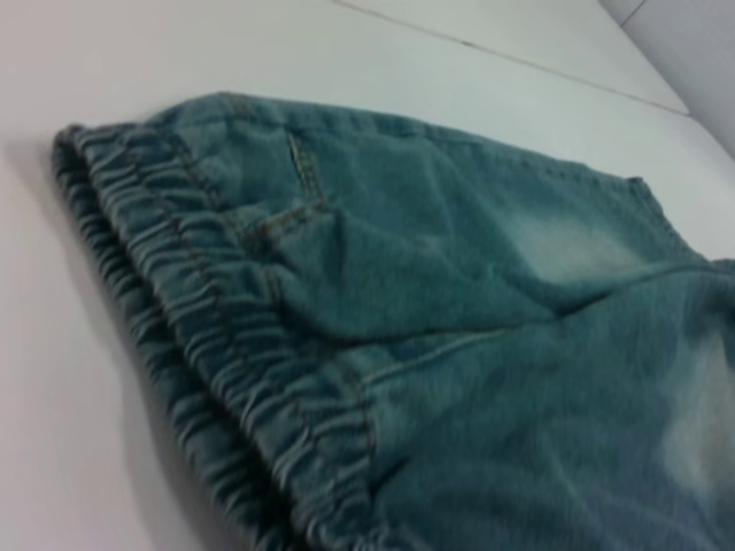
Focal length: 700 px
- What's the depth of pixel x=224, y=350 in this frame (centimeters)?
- 23.7 centimeters
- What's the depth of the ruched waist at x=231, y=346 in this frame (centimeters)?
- 24.0 centimeters
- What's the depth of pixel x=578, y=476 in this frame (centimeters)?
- 30.0 centimeters
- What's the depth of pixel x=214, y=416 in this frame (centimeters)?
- 22.5 centimeters
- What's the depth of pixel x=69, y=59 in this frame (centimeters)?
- 29.6 centimeters
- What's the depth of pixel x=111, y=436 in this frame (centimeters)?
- 20.8 centimeters
